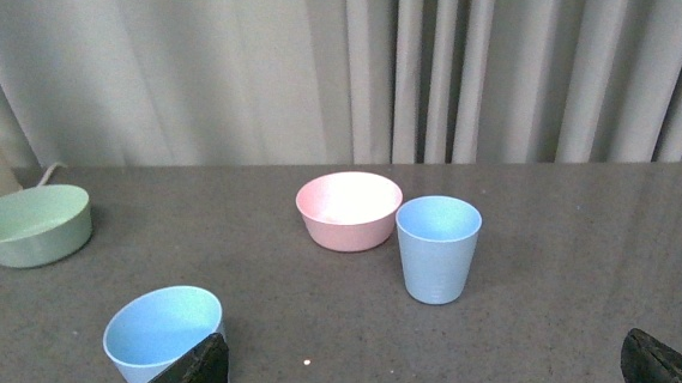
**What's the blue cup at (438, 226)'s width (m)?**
0.065m

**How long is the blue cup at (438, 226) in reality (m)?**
0.103m

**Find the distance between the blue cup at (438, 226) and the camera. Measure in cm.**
47.1cm

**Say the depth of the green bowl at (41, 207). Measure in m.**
0.570m

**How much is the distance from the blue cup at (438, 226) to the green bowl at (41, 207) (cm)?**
47.7cm

